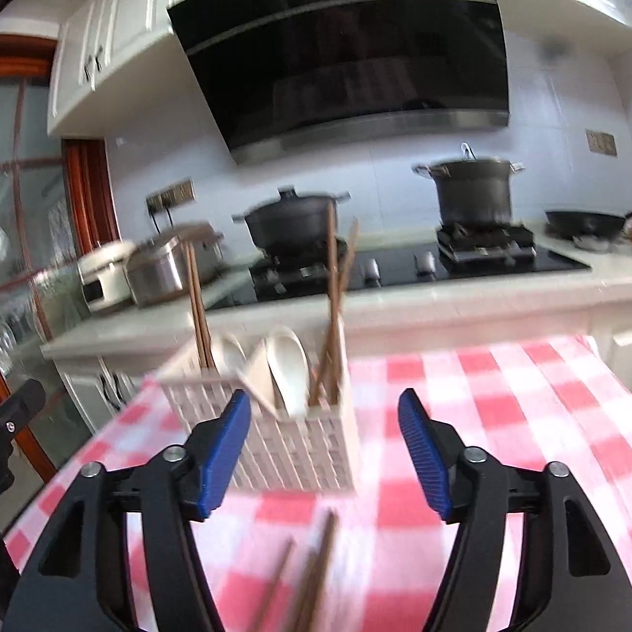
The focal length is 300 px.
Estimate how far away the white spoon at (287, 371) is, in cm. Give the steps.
True size ≈ 3.2 cm
Endpoints: (272, 376), (307, 365)
Size in the image = √((307 - 272)² + (376 - 365)²) = 37 px
Distance = focal length · true size / size in the image = 300 · 3.2 / 37 = 25.9 cm
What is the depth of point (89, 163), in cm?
97.2
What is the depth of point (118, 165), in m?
1.02
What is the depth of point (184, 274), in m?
0.80
